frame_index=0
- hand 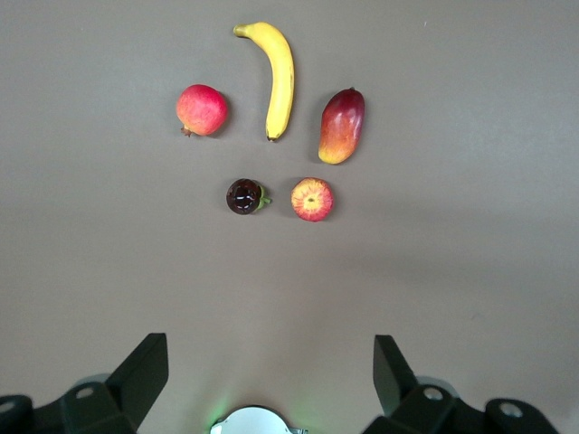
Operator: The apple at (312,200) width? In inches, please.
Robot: 2.7 in
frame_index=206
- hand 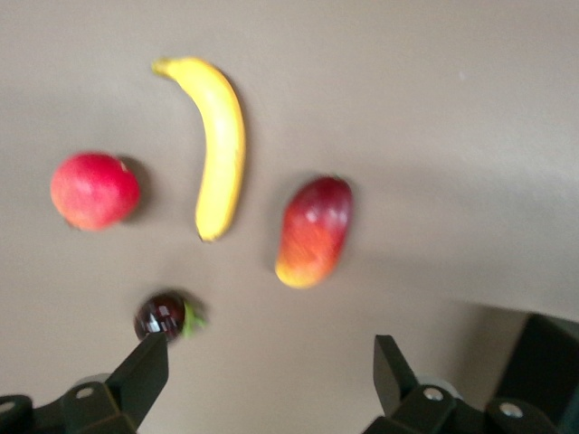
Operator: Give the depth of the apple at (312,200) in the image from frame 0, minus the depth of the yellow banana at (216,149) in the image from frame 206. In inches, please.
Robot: 9.0 in
